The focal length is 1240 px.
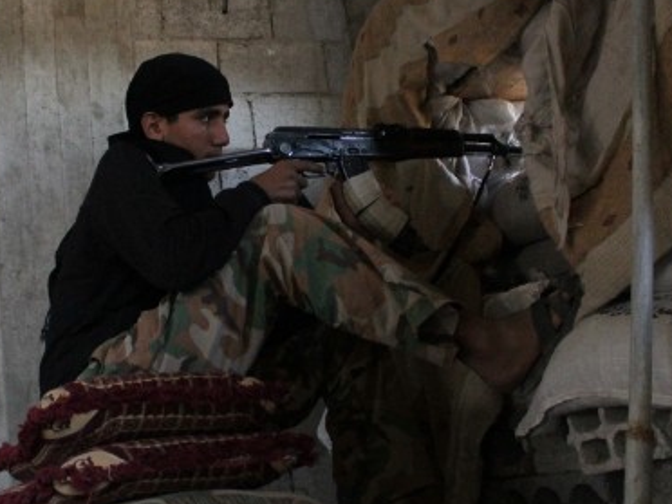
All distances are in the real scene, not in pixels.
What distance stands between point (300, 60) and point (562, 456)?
5.10 ft

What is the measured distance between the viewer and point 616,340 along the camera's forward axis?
170 cm

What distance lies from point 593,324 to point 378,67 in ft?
2.73

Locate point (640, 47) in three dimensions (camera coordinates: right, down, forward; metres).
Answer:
(0.37, -0.25, 1.54)

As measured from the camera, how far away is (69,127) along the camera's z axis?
2999 mm

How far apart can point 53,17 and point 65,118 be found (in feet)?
0.90

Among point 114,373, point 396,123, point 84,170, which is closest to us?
point 114,373

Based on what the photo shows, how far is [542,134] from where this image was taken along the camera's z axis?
1.96 meters

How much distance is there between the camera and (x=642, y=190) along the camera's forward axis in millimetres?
1456

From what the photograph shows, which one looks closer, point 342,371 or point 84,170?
point 342,371

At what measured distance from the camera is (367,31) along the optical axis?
2.46m

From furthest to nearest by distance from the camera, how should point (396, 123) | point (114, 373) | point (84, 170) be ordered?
1. point (84, 170)
2. point (396, 123)
3. point (114, 373)

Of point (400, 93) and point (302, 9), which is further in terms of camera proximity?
point (302, 9)

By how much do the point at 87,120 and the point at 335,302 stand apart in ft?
4.13

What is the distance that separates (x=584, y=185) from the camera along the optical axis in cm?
185

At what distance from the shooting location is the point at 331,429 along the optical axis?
2.31 metres

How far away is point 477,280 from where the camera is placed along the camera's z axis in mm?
2340

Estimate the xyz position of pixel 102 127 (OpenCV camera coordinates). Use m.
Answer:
(-0.57, -0.31, 3.03)

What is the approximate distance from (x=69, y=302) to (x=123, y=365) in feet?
0.80

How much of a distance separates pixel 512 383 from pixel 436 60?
2.09ft

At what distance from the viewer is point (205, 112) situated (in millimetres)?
2406

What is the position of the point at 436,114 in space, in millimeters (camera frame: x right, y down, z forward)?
(196, -269, 2459)
